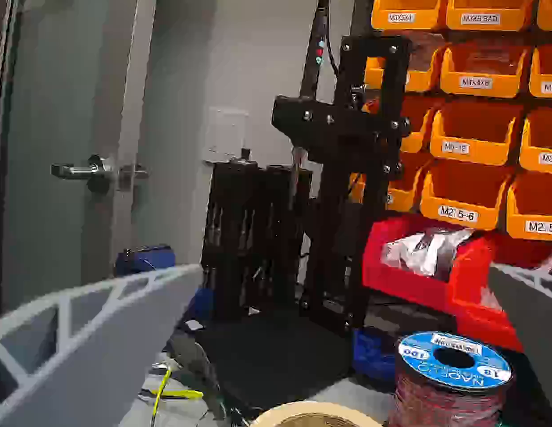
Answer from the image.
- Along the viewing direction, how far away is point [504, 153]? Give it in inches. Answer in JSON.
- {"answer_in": 16.9}
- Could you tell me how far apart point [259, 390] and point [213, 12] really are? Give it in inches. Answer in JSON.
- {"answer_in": 32.9}
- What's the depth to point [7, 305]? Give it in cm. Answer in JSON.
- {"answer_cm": 165.3}
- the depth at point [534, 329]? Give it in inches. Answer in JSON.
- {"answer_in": 3.4}
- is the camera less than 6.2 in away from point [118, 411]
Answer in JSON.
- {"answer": true}
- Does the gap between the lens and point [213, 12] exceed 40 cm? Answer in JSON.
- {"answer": true}
